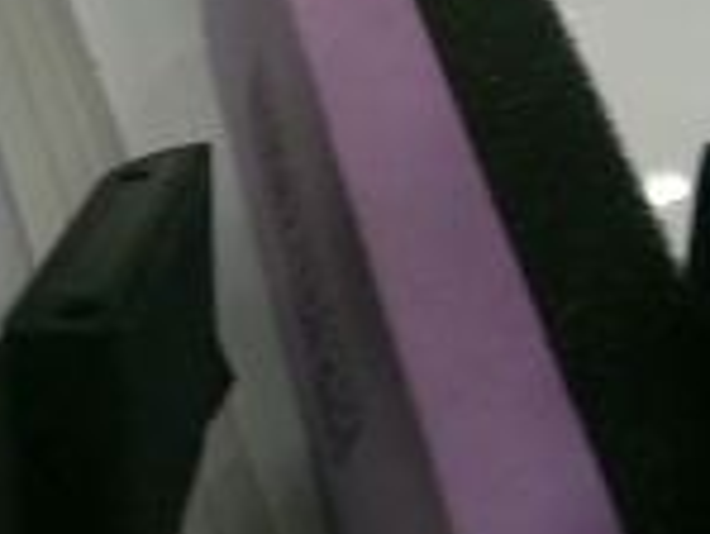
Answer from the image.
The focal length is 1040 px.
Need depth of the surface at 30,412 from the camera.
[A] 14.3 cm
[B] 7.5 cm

[B]

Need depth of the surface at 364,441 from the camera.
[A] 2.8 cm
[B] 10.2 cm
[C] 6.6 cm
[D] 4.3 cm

[B]

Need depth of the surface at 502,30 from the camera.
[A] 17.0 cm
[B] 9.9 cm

[B]

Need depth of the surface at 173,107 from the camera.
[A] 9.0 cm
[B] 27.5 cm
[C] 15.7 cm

[C]

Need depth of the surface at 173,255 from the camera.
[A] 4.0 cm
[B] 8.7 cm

[B]

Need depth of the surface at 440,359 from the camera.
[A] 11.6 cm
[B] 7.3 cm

[B]

